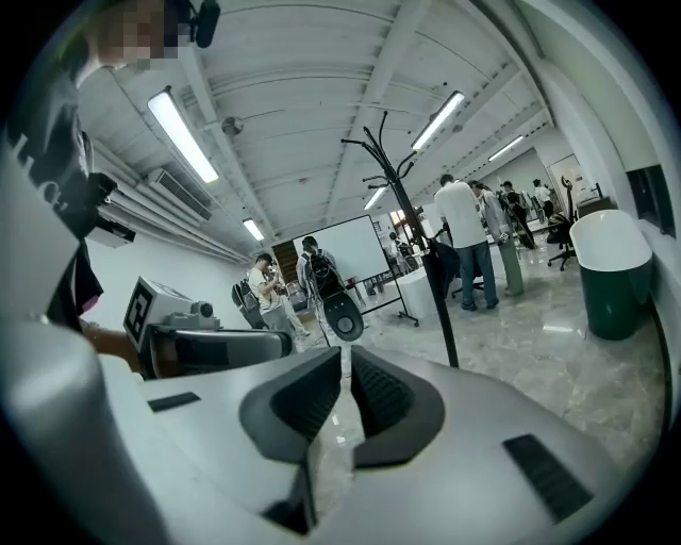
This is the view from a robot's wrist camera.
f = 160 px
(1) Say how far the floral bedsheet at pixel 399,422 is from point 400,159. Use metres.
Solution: Not in view
(2) What's the z-distance of point 238,181 from the camera? Use metres.
Solution: 1.88
(3) Is a coat rack in the frame?
Solution: Yes
